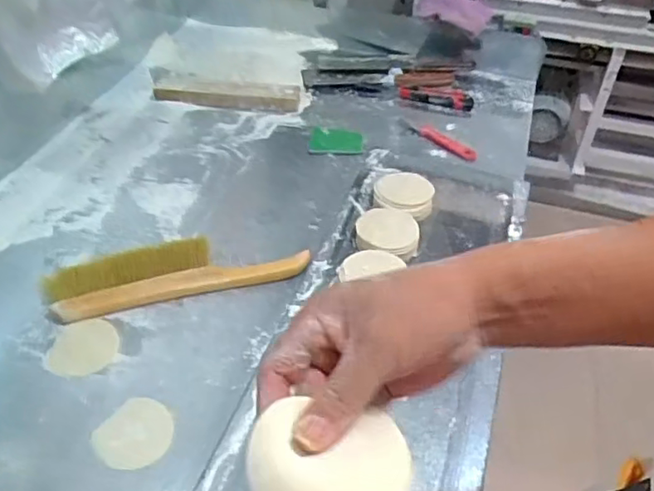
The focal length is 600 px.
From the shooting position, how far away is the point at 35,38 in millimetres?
870

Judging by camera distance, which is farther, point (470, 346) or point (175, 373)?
point (175, 373)

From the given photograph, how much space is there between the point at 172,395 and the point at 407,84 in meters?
0.825

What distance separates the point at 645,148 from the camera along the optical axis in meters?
2.413

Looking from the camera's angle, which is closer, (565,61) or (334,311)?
(334,311)

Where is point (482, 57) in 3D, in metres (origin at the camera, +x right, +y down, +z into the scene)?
(0.348, -0.420, 1.334)

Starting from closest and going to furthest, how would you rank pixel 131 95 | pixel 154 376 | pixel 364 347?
pixel 364 347, pixel 154 376, pixel 131 95

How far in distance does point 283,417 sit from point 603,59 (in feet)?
7.117

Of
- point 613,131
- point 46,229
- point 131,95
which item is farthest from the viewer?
point 613,131

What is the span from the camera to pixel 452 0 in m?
1.238

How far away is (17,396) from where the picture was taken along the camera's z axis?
69.4 cm

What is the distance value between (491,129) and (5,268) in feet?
2.918

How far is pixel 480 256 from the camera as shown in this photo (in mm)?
358

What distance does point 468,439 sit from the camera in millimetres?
640

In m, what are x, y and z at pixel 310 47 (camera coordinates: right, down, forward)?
(-0.036, -0.446, 1.346)

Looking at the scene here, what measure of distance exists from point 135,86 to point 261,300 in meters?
0.602

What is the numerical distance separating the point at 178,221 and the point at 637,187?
86.42 inches

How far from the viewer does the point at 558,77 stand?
7.389ft

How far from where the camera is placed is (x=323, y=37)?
4.524 ft

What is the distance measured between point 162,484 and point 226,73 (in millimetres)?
871

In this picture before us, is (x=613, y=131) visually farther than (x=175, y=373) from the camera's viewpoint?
Yes

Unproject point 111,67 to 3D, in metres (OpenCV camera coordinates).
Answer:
(-0.438, -0.362, 1.214)

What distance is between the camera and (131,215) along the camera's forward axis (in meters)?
0.919
